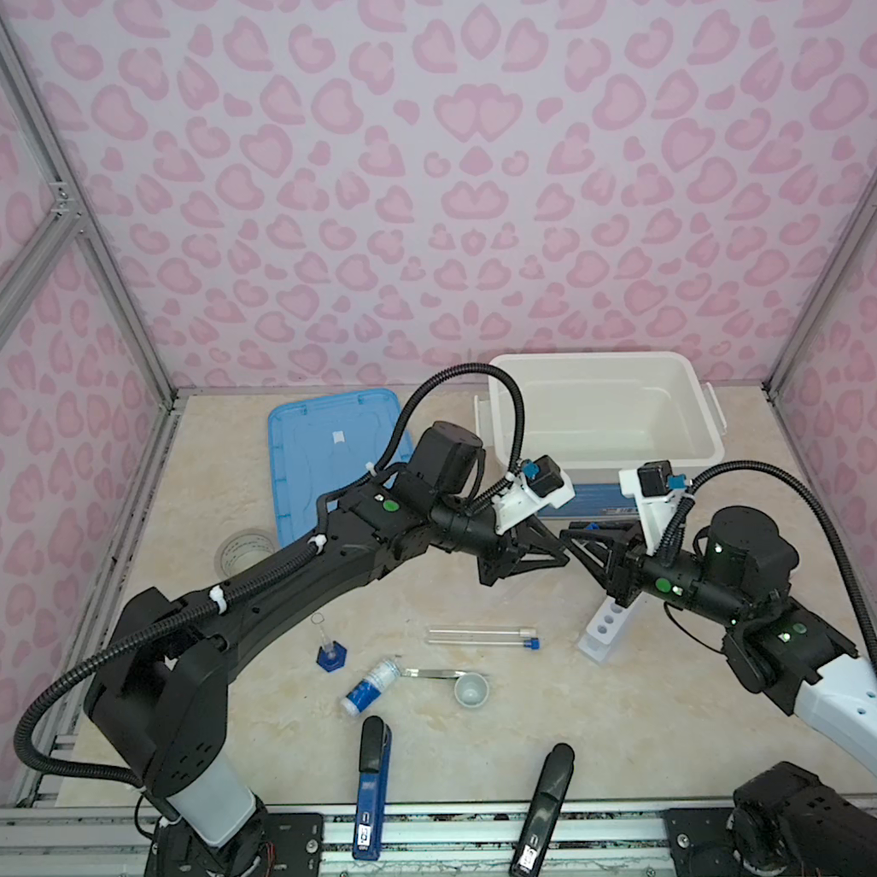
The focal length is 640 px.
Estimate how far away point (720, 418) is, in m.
0.954
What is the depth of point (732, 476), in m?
0.639
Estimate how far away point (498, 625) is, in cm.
93.0
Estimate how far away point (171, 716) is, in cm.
43.4
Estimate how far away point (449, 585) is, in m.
0.971
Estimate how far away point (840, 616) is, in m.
0.921
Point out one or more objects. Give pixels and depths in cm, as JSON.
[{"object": "small white round cup", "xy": [471, 690], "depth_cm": 85.6}, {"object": "blue black stapler", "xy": [374, 762], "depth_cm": 76.6}, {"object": "aluminium diagonal frame bar", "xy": [61, 229], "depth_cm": 89.1}, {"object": "blue hexagonal cap needle", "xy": [330, 656], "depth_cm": 89.2}, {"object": "aluminium base rail", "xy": [620, 851], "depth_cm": 74.9}]
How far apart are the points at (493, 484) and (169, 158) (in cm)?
68.9
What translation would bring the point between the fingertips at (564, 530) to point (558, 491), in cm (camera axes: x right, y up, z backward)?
-2.0, 5.1, 7.2
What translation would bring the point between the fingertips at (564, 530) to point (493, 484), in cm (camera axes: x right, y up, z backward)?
-9.0, 5.9, 8.4
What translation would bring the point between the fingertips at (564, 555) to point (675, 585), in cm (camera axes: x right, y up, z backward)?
9.3, -1.3, 9.9
